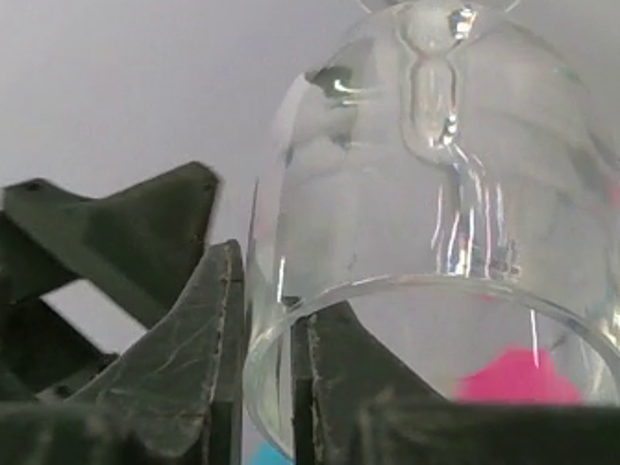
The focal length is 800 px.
How far from the camera would you say the spot at (139, 156) is? I'd say 83.3 centimeters.
I'd like the distance from the camera to the spot at (398, 97). Approximately 14.2 centimeters.
The spot at (232, 341) is it farther from camera than the spot at (126, 58)? (Y/N) N
How far is the spot at (458, 278) from where the picture was taken? 12.6 centimeters from the camera.
How far is it from the spot at (322, 251) over to the spot at (232, 341)? The distance is about 3.0 centimeters.
